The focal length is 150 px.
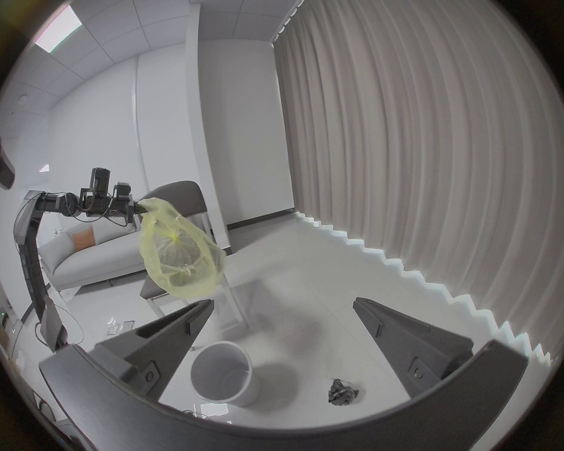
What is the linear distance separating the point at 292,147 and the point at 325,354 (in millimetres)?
2239

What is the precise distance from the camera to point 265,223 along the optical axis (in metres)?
2.258

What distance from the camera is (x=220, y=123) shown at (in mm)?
1712

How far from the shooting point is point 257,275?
117.2 centimetres

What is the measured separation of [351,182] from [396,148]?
485mm

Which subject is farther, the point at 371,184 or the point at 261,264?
the point at 261,264

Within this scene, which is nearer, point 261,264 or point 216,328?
point 216,328

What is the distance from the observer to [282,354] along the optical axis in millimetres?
586

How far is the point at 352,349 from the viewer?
54.8 centimetres

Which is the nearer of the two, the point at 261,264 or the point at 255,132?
the point at 261,264

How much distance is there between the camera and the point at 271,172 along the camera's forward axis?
7.125ft

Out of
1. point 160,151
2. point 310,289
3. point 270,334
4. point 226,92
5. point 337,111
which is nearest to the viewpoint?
point 270,334

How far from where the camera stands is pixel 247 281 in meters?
1.120

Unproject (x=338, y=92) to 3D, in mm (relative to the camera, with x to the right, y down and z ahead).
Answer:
(522, -1223, 1072)

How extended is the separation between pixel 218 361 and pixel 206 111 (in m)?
2.444

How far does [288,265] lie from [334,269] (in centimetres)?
37.0

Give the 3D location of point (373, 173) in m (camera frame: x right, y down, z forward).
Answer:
(0.700, -0.398, 1.017)

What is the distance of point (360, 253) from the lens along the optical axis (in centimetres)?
123.8

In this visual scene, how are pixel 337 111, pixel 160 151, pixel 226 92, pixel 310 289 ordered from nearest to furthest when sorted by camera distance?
pixel 310 289, pixel 337 111, pixel 160 151, pixel 226 92

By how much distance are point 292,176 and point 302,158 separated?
439 millimetres

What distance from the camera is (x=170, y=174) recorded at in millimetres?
1509

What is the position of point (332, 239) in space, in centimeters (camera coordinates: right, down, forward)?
(53.3, 14.2, 155.5)

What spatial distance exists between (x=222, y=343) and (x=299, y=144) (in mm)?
2056
